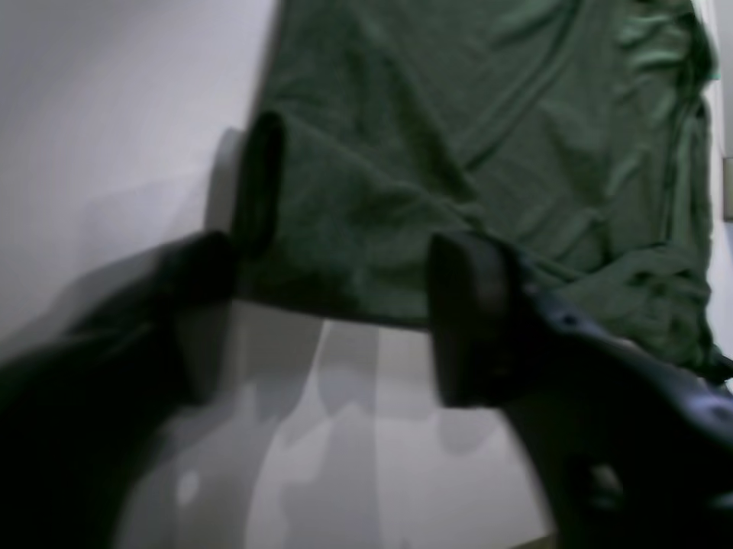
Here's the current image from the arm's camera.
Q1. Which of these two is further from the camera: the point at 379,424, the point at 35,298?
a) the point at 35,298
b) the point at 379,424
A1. b) the point at 379,424

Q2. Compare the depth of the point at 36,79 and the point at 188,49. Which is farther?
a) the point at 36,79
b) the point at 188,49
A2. b) the point at 188,49

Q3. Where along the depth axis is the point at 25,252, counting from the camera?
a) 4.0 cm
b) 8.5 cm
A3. b) 8.5 cm

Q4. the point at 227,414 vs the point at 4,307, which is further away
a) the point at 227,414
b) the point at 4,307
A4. a) the point at 227,414

